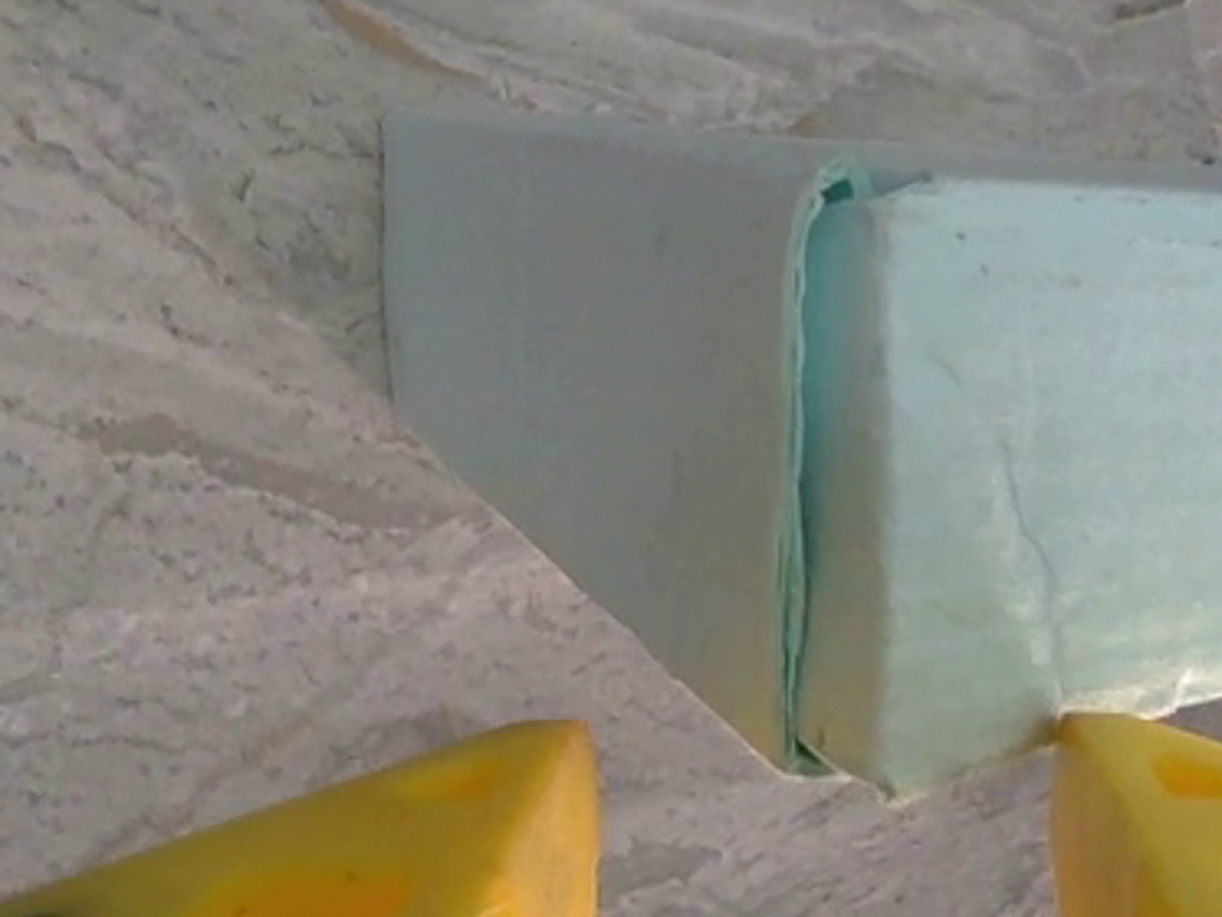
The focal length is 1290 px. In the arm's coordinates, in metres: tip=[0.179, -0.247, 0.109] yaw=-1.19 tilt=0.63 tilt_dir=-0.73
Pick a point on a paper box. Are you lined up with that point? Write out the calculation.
Paper box: at (1210, 465)
Where the gripper would land if it went straight down: (816, 786)
Gap right in the picture ~ 0.030 m
Gap up in the picture ~ 0.021 m
Picture right, in the arm's axes = (cos(yaw), sin(yaw)) = (cos(-1.19), sin(-1.19)) = (0.372, -0.928)
Picture up, in the arm's axes = (-sin(yaw), cos(yaw)) = (0.928, 0.372)
Move = gap right * picture right + gap up * picture up = 0.030 * (0.372, -0.928) + 0.021 * (0.928, 0.372) = (0.031, -0.020) m
Goal = tip + move = (0.179, -0.247) + (0.031, -0.020) = (0.210, -0.267) m
Distance to move = sqrt(0.031**2 + (-0.020)**2) = 0.037 m
Lined up (within 0.02 m)? 0.037 >= 0.02, so no
